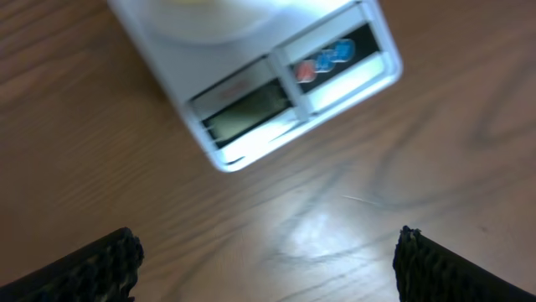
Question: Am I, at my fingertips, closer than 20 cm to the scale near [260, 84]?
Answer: Yes.

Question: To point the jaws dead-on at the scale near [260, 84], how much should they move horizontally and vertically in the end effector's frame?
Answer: 0.7 cm to the left and 3.0 cm up.

